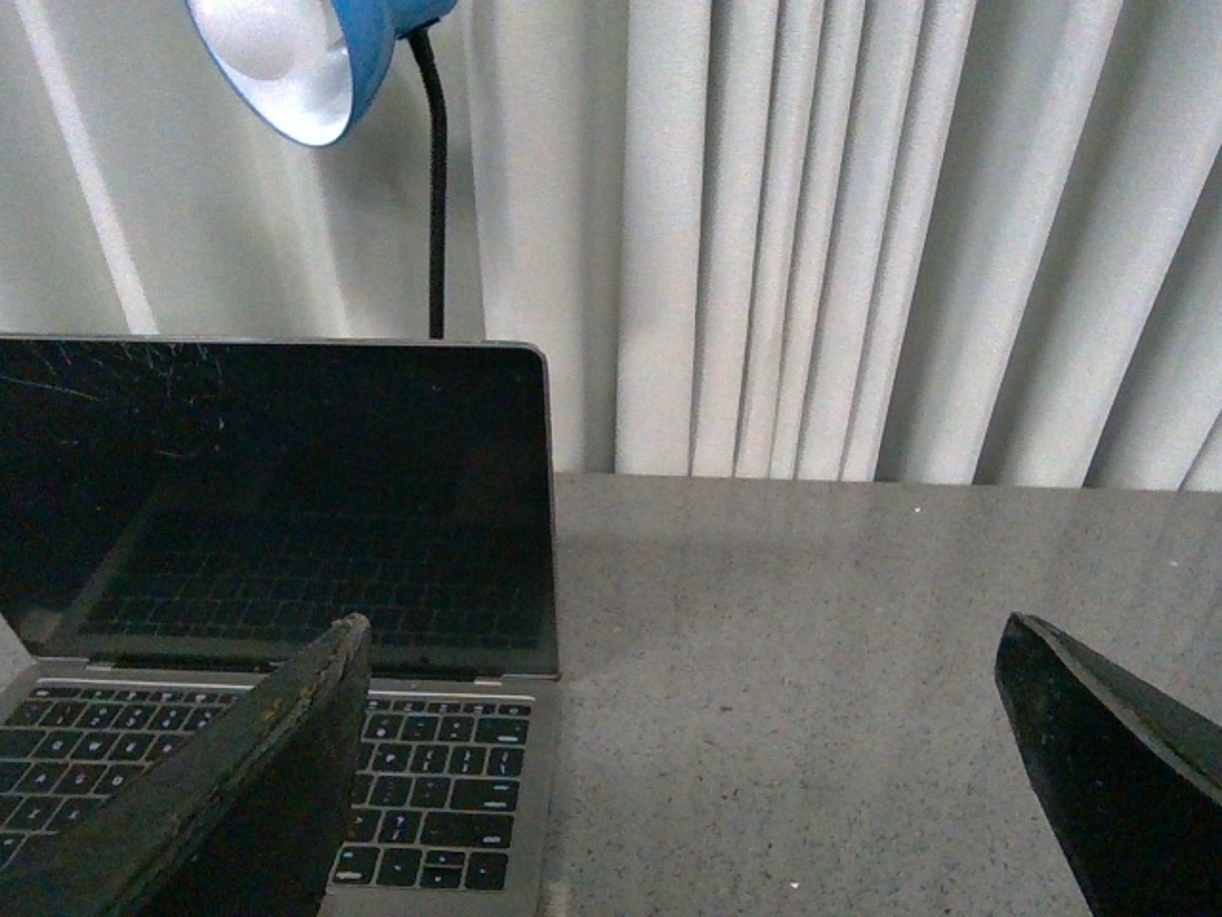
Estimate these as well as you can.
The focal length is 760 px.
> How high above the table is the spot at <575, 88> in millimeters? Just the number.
290
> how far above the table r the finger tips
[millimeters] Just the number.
260
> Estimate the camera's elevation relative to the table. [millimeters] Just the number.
331
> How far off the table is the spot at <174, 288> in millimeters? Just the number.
153
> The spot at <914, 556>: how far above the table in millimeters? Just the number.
0
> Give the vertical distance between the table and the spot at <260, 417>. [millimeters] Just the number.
182
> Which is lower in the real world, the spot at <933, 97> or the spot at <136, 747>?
spot at <136, 747>
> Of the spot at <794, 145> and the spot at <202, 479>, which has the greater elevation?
spot at <794, 145>
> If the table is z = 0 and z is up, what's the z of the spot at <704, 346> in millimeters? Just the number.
118
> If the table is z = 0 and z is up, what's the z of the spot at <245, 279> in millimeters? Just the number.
150
